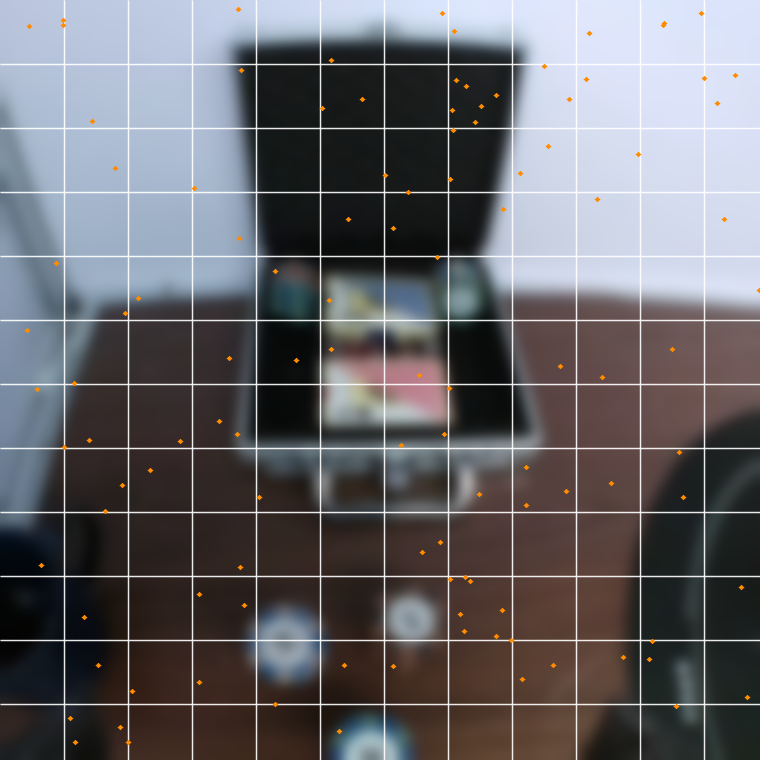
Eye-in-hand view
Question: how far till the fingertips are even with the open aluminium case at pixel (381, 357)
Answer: That'd be 0.370 m.

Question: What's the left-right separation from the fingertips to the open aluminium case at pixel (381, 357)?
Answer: It comes to 0.027 m right.

